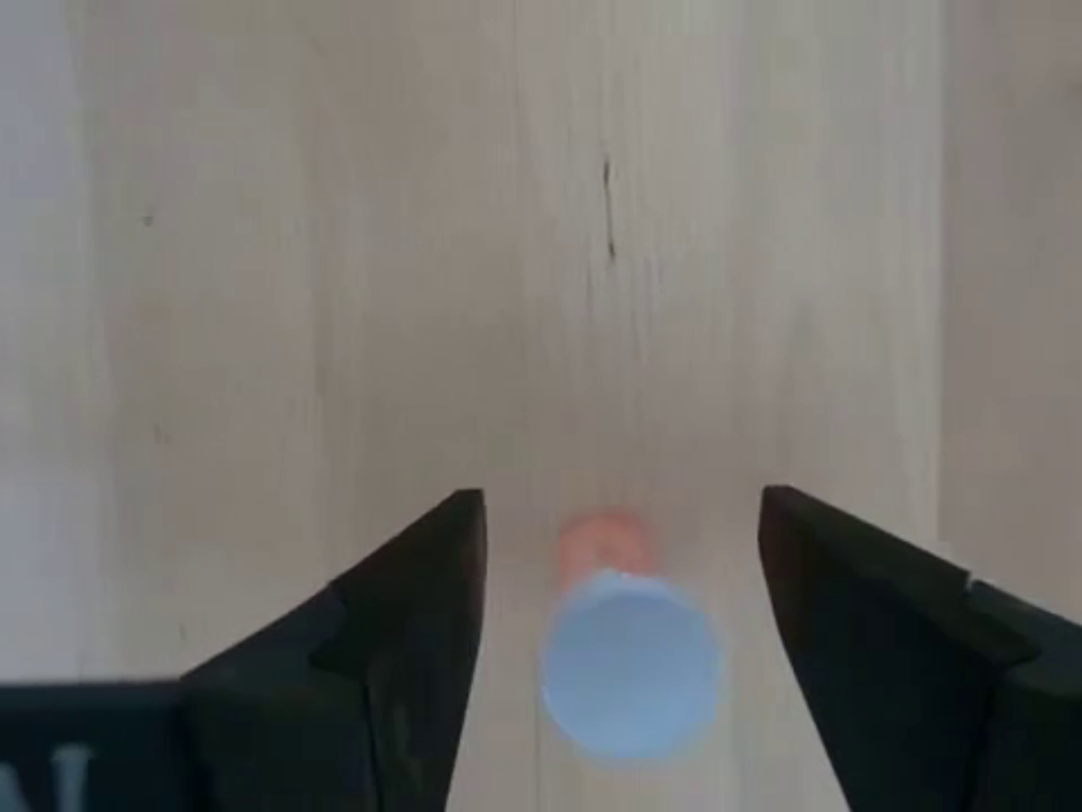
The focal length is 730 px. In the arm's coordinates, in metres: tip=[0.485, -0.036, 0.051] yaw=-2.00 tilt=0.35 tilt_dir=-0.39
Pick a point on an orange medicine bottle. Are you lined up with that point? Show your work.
Orange medicine bottle: pixel (621, 657)
Spot straight below the gripper: (612, 478)
Gap right in the picture ≈ -0.002 m
Gap up in the picture ≈ -0.019 m
Picture right, in the arm's axes = (cos(yaw), sin(yaw)) = (cos(-2.00), sin(-2.00)) = (-0.416, -0.909)
Picture up, in the arm's axes = (-sin(yaw), cos(yaw)) = (0.909, -0.416)
Move = gap right * picture right + gap up * picture up = -0.002 * (-0.416, -0.909) + (-0.019) * (0.909, -0.416) = (-0.016, 0.010) m
New position = tip + move = (0.485, -0.036) + (-0.016, 0.010) = (0.469, -0.026) m
Distance to move = sqrt((-0.016)^2 + 0.010^2) = 0.019 m
Lined up (within 0.02 m)? 0.019 < 0.02, so yes
